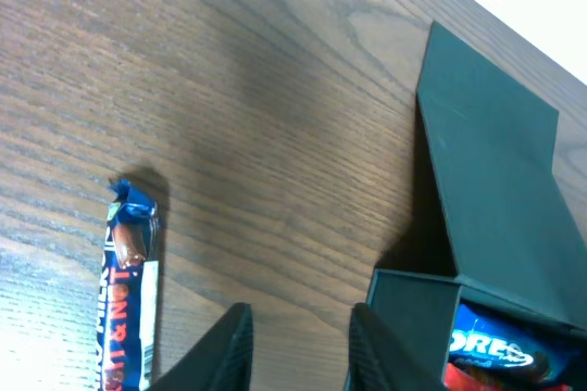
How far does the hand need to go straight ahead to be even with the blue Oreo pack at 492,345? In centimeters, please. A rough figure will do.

Something like 12 cm.

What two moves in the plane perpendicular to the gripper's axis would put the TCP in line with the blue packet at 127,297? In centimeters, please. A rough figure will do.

The alignment correction needed for the blue packet at 127,297 in the end effector's frame is 9 cm to the left and 6 cm down.

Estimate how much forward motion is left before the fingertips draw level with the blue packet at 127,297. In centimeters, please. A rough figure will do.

7 cm.

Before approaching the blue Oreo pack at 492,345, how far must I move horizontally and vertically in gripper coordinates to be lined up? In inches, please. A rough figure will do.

The gripper should go 6 in to the right and 6 in down.

